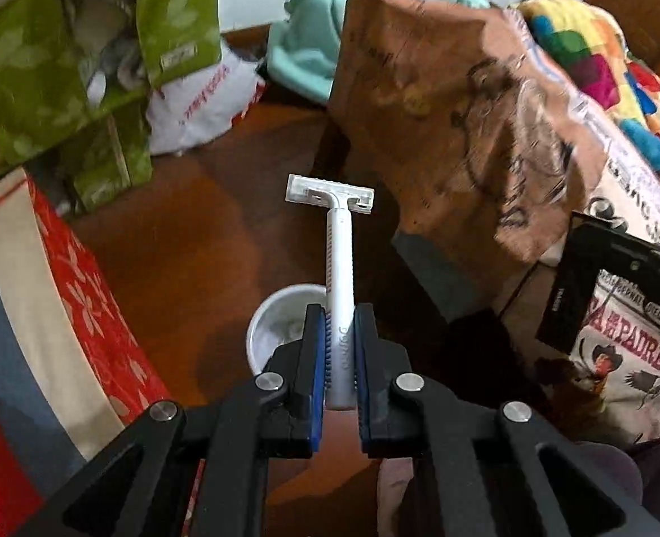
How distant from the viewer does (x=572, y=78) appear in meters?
0.598

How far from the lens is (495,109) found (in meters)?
0.347

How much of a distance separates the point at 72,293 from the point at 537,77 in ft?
2.263

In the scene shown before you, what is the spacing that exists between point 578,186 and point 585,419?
354mm

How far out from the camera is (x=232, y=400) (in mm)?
75

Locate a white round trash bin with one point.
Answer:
(274, 330)

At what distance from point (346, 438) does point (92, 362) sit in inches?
19.36

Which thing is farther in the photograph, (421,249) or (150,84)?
(421,249)

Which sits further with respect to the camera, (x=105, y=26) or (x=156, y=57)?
(x=156, y=57)

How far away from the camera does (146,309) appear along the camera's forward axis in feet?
2.039

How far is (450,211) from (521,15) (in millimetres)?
636

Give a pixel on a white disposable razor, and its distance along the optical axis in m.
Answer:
[339, 259], 0.137 m

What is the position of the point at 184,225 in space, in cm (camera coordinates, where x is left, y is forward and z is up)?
(31.7, 70.0, 8.7)

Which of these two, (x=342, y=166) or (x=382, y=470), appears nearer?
(x=382, y=470)

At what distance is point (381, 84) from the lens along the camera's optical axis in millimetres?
459

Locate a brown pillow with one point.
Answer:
(454, 118)

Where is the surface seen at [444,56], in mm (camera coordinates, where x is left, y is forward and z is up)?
(-154, 381, 281)

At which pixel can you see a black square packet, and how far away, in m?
(570,285), 0.145 m

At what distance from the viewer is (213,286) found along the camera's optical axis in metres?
0.675

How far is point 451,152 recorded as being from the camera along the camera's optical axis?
39.8 centimetres

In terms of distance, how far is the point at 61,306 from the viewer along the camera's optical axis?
291 millimetres
